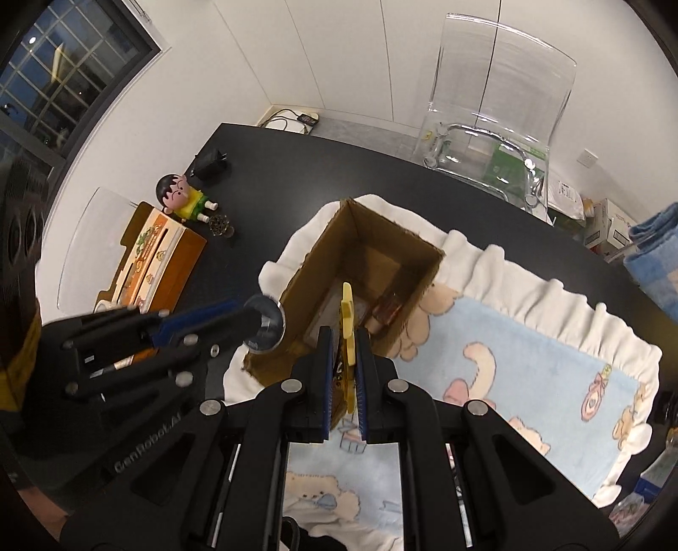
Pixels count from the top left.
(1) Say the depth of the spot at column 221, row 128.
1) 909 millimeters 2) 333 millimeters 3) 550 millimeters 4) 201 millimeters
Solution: 3)
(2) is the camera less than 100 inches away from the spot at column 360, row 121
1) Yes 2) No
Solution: 1)
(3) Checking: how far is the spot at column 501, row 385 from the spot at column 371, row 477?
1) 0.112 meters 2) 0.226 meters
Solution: 2)
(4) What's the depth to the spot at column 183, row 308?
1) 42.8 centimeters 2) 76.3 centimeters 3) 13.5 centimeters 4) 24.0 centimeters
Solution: 1)
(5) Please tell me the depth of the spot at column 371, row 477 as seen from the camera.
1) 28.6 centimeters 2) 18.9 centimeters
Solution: 1)
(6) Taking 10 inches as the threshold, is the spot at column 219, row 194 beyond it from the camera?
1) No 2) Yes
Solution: 2)
